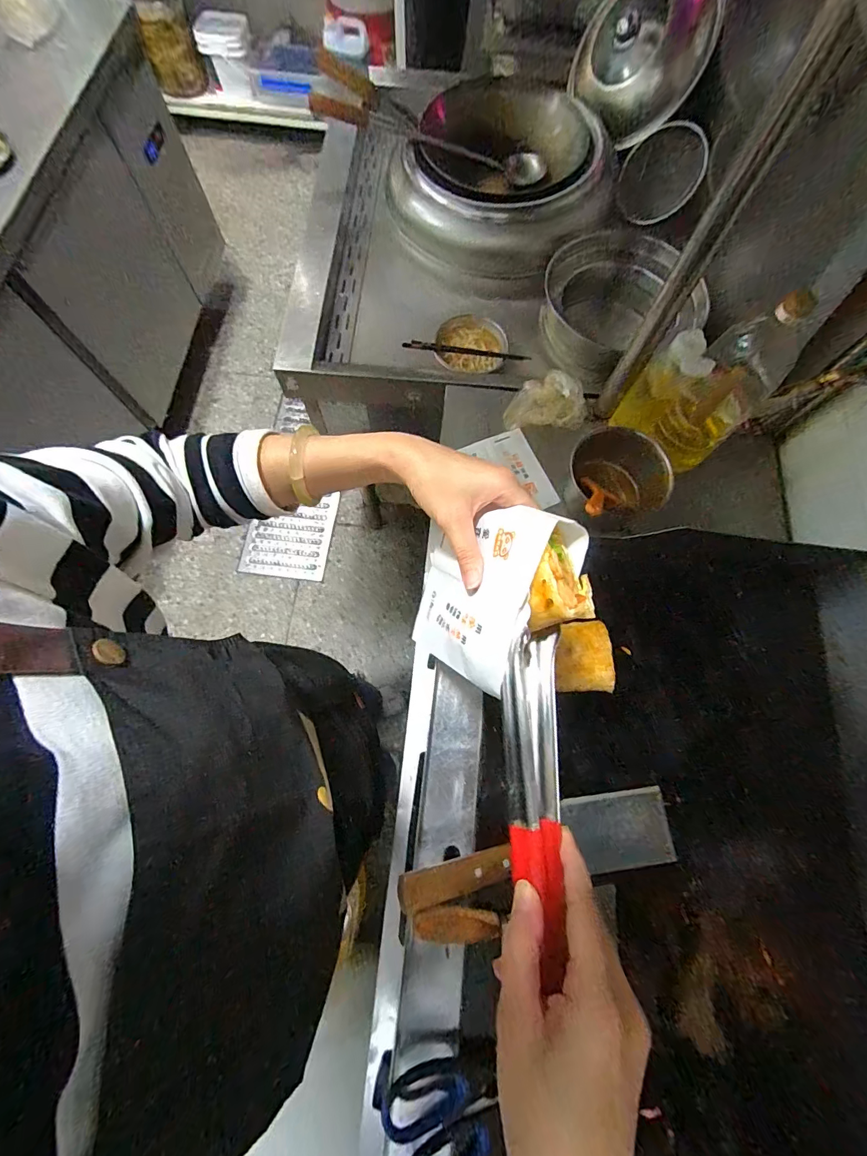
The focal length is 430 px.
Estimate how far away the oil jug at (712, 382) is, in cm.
61.4
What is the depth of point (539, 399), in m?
0.73
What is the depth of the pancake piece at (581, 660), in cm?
46.6
